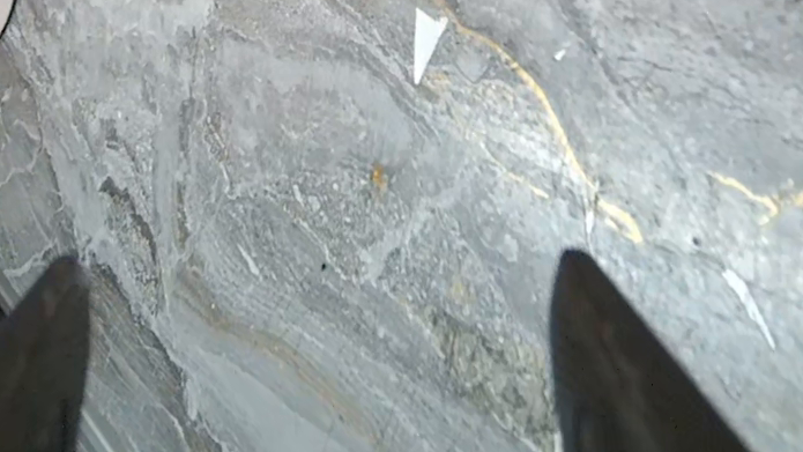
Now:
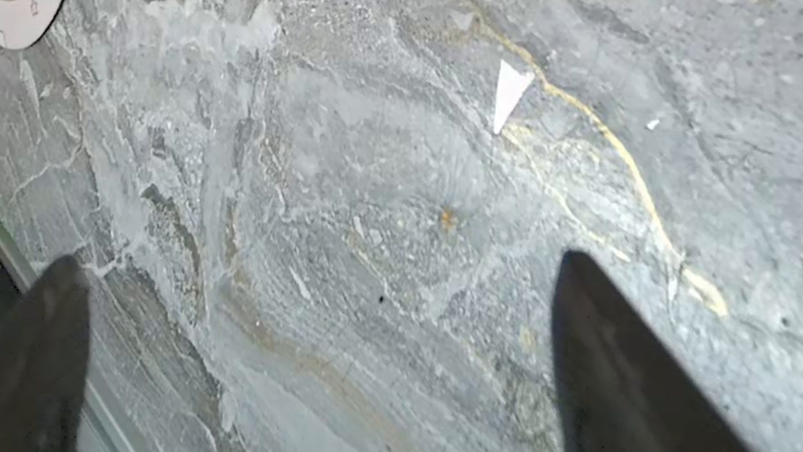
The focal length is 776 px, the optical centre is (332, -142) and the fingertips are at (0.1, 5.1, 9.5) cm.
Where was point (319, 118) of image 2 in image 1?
[254, 90]
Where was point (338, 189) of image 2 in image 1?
[277, 160]
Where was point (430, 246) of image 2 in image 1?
[364, 207]
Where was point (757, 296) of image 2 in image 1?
[668, 218]
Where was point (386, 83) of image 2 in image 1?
[313, 46]
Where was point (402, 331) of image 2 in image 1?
[345, 296]
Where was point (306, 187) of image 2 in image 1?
[248, 162]
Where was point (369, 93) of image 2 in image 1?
[298, 58]
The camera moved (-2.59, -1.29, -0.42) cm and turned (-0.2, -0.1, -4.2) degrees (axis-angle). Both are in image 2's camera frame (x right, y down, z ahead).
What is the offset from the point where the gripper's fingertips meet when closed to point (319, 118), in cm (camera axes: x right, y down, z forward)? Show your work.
Match in image 1: (254, 90)
Lens distortion: small
Corrected for the turn = (254, 90) rotated by (0.2, 0.1, 4.2) degrees = (239, 81)
Disparity in x = 239 - 319 = -80 px
Pixels from centre = 239 - 332 = -93 px
Depth = (focal length * move right - pixels from centre * move ahead) / disparity = (776 * (-2.59) - (-93) * (-0.42)) / (-80) = (-2009.84 - 39.06) / (-80) = -2048.9 / (-80) = 25.6 cm
Right of the camera ~ -0.4 cm
Down from the camera ~ 8.0 cm
From the fingertips = (right, down, depth) - fingertips = (-0.4, 8.0, 25.6) - (0.1, 5.1, 9.5) = (-0.5, 2.9, 16.1) cm
Would closing now pinch that exact spot? no
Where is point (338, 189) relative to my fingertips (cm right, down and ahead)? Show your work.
Match in image 1: (277, 160)
Lens distortion: small
Corrected for the turn = (277, 160) rotated by (0.2, 0.1, 4.2) degrees = (257, 152)
Disparity in x = 257 - 338 = -81 px
Pixels from centre = 257 - 332 = -75 px
Depth = (focal length * move right - pixels from centre * move ahead) / disparity = (776 * (-2.59) - (-75) * (-0.42)) / (-81) = (-2009.84 - 31.5) / (-81) = -2041.34 / (-81) = 25.2 cm
Right of the camera ~ 0.2 cm
Down from the camera ~ 10.1 cm
From the fingertips = (right, down, depth) - fingertips = (0.2, 10.1, 25.2) - (0.1, 5.1, 9.5) = (0.1, 5.0, 15.7) cm
Would closing now pinch that exact spot? no
